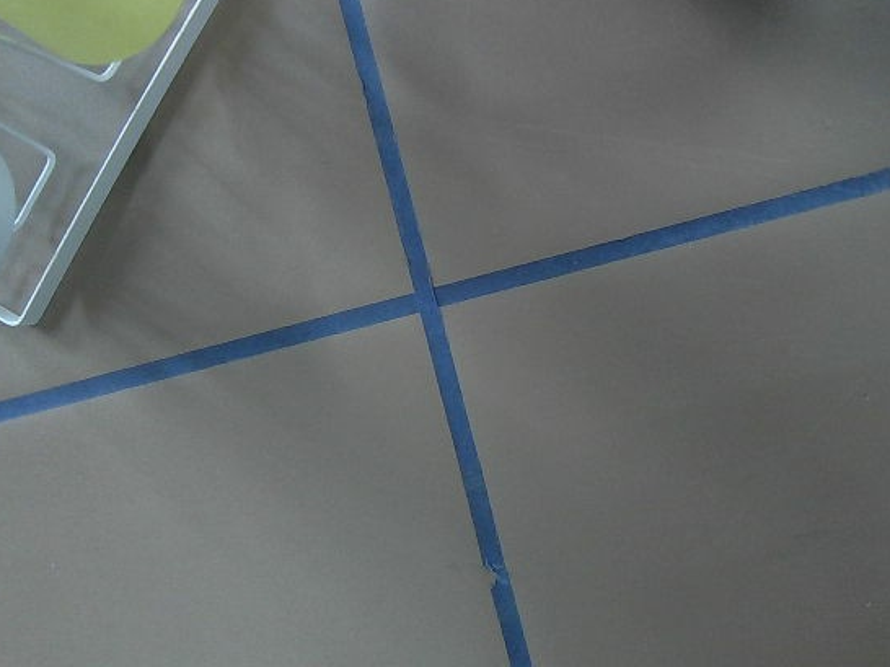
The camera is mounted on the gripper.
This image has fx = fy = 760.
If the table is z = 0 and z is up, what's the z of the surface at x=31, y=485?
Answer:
Approx. 0.0 centimetres.
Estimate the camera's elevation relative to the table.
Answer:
Approx. 36.3 centimetres.
